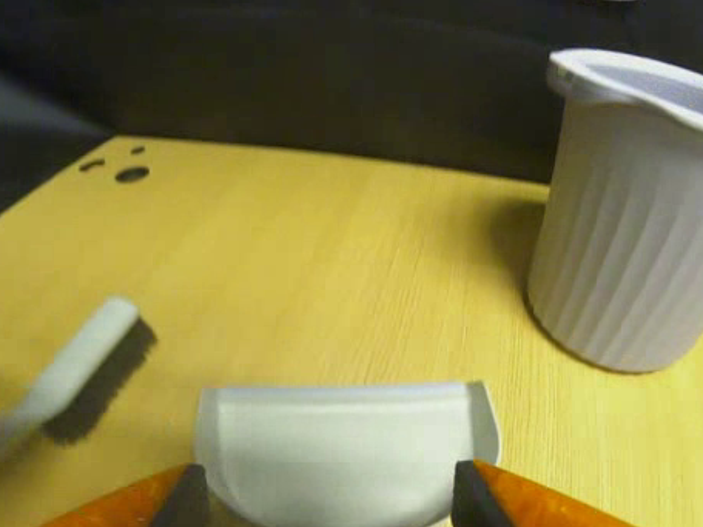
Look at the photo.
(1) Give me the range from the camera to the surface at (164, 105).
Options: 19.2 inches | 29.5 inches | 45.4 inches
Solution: 29.5 inches
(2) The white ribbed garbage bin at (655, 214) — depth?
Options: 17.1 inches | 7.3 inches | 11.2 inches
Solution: 11.2 inches
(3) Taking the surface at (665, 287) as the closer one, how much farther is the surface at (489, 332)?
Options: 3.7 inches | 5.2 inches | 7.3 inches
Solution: 5.2 inches
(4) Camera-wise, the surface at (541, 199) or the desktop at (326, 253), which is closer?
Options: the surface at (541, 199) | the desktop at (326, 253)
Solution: the desktop at (326, 253)
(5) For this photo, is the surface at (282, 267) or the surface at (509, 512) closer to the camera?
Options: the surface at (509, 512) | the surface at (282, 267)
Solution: the surface at (509, 512)
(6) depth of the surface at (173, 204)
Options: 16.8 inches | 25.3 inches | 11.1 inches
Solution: 25.3 inches
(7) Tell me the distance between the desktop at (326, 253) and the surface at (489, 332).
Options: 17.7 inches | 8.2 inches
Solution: 8.2 inches
